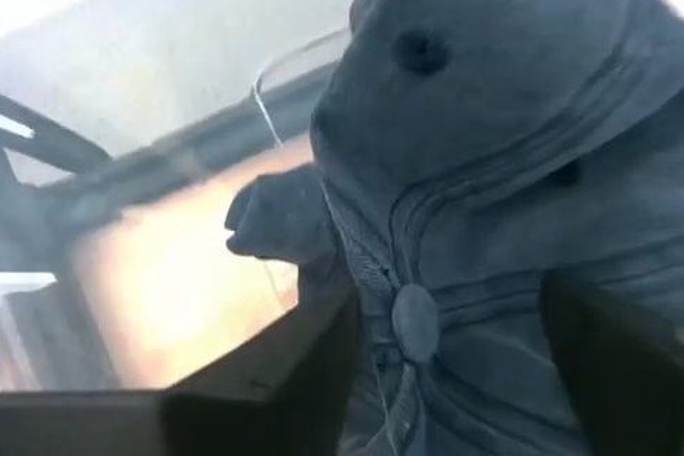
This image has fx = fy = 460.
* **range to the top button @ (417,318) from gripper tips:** 10 mm
